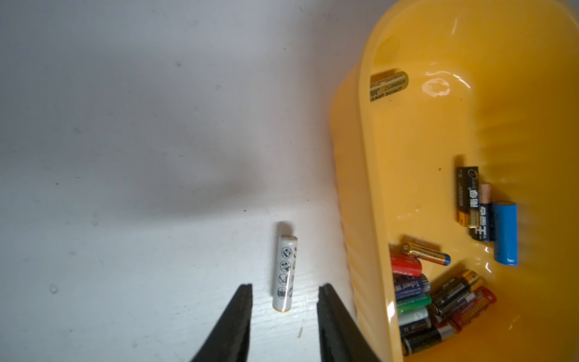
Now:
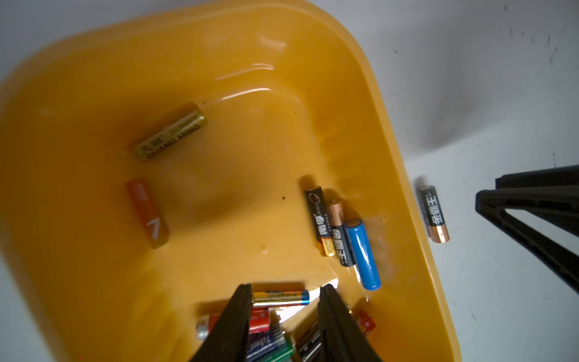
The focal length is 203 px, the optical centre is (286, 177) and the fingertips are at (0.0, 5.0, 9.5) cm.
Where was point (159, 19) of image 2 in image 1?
out of view
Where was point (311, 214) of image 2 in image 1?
[460, 187]
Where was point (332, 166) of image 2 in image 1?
[486, 152]
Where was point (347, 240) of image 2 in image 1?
[491, 218]
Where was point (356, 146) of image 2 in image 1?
[537, 134]
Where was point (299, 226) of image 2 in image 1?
[446, 196]
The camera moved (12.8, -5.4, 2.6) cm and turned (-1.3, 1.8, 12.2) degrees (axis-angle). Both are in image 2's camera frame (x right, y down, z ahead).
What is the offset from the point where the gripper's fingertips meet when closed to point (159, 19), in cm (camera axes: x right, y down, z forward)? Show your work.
Match in image 1: out of view, so can't triangulate
Estimated depth ≈ 8.2 cm
Right of the camera ≈ -5.2 cm
Down from the camera ≈ -6.0 cm
From the fingertips = (right, down, depth) − fingertips = (-5.2, -6.0, 8.2) − (0.0, 5.0, 9.5) = (-5.2, -11.0, -1.3) cm
Is that point where the fingertips would close? no
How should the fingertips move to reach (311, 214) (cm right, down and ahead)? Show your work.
Match in image 1: (460, 187)
Lens distortion: small
With the camera's turn undone = (460, 187) rotated by (1.3, -1.8, -12.2) degrees = (447, 147)
Shift in x = 447 − 311 = 136 px
Pixels from centre = 447 − 286 = 161 px
Depth = (focal length × move right − pixels from centre × move ahead) ÷ shift = (203 × 12.8 − 161 × 2.6) ÷ 136 = (2598.4 − 418.6) ÷ 136 = 2179.8 ÷ 136 = 16.0 cm
Right of the camera ≈ 1.9 cm
Down from the camera ≈ 2.7 cm
From the fingertips = (right, down, depth) − fingertips = (1.9, 2.7, 16.0) − (0.0, 5.0, 9.5) = (1.9, -2.3, 6.5) cm
Is that point where the fingertips would close? no
